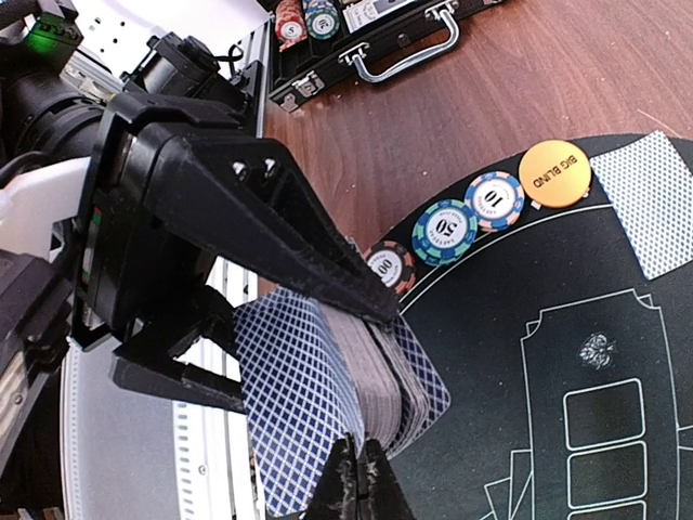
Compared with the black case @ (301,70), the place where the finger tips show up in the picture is lower.
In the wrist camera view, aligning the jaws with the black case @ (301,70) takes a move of 53 mm to the left and 125 mm up.
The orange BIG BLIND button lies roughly 206 mm from the fingertips.
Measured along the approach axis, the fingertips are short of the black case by 321 mm.
